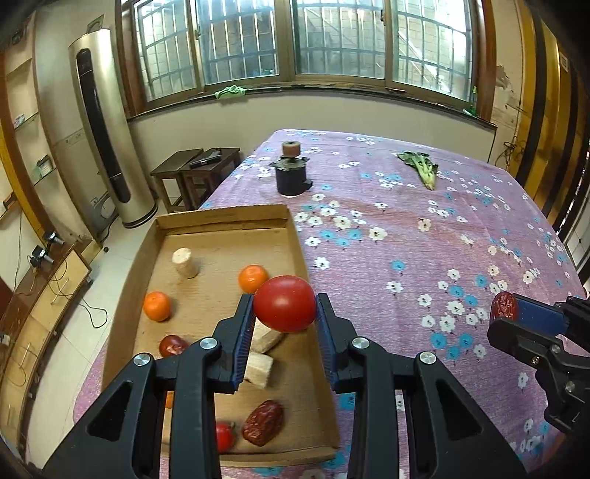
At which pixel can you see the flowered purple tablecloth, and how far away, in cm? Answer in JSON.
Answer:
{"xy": [405, 258], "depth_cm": 28.6}

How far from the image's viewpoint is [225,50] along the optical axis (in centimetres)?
116.8

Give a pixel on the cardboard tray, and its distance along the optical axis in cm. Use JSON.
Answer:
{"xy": [225, 220], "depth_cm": 32.3}

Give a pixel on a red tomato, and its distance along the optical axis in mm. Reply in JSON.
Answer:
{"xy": [284, 308], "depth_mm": 103}

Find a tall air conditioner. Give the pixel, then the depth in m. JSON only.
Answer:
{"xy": [107, 129], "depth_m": 1.125}

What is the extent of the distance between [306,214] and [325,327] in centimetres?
28.4

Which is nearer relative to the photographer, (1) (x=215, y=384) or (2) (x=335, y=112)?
(1) (x=215, y=384)

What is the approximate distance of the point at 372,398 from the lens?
0.051 meters

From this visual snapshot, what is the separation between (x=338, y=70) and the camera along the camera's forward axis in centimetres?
113.6

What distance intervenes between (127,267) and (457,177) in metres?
1.847

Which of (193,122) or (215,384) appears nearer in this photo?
(215,384)

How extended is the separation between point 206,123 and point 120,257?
1.183 metres

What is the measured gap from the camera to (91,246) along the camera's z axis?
1402mm

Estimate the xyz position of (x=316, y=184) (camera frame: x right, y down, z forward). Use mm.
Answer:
(64, -113, 437)

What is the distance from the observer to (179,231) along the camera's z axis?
32.5cm

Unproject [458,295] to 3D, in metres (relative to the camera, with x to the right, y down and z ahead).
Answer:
(0.229, 0.071, 0.228)

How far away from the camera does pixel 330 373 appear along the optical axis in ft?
0.234

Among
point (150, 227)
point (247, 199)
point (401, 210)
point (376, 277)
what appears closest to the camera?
point (376, 277)

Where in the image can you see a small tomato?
(224,436)

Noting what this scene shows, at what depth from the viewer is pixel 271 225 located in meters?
0.337

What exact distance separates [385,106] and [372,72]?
311 mm

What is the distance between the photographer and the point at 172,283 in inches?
10.29

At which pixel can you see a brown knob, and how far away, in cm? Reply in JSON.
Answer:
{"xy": [291, 149], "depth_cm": 37.6}
